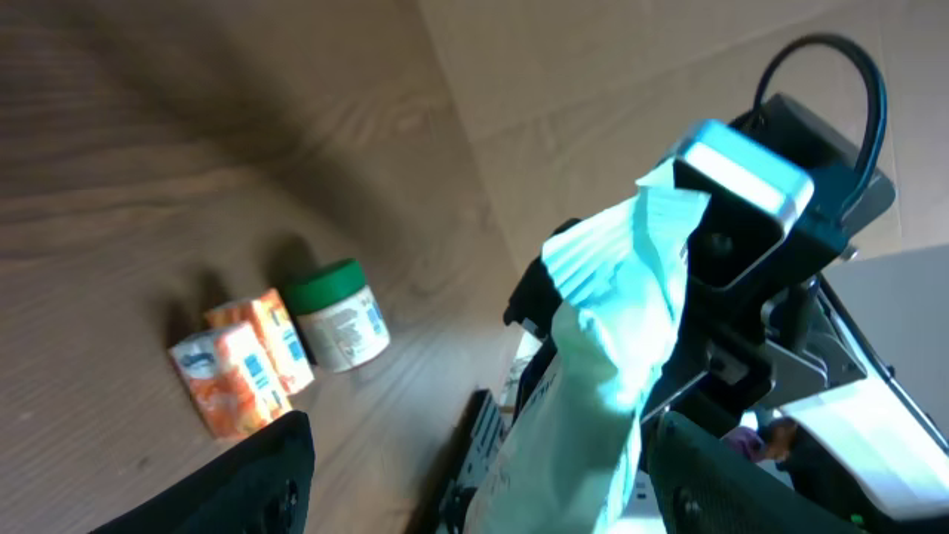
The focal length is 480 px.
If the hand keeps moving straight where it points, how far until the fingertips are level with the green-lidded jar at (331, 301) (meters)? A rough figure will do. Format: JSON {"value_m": 0.27}
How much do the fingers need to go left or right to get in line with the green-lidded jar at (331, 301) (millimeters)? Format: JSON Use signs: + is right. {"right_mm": -119}
